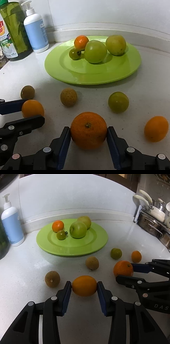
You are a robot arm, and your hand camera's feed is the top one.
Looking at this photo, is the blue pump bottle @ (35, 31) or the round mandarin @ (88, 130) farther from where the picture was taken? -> The farther one is the blue pump bottle.
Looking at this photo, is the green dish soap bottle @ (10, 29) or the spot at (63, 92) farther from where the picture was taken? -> The farther one is the green dish soap bottle @ (10, 29).
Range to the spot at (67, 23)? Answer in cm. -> The camera is 33 cm from the spot at (67, 23).
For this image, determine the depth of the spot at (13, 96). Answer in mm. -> I'd say 198 mm.
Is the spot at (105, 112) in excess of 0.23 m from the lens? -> No
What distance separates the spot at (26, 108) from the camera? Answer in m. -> The depth is 0.13 m.
